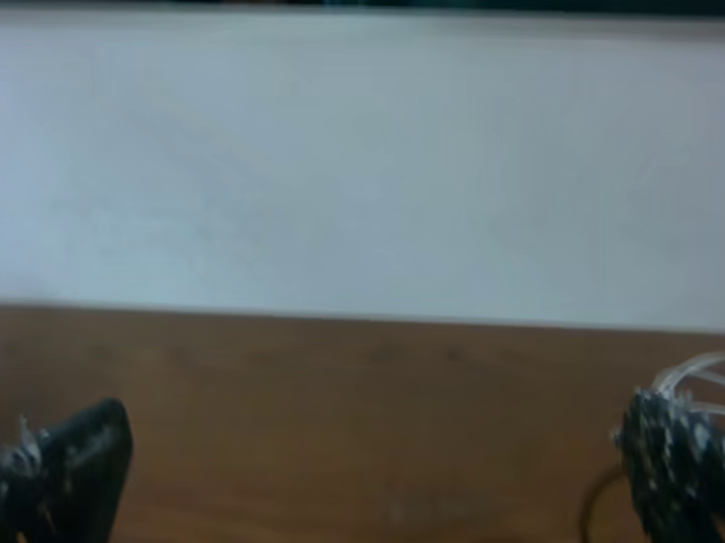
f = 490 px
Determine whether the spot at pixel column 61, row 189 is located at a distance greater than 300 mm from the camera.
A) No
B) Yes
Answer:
B
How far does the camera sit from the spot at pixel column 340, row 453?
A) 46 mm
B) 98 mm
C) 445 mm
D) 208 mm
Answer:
C
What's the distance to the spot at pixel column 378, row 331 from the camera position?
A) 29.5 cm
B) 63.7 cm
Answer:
B
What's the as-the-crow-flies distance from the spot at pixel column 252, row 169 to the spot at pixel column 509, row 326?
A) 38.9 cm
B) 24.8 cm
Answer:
A
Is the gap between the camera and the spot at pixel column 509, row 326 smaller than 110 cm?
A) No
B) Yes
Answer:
B
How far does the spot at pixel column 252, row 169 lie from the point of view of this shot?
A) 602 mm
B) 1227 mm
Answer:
A
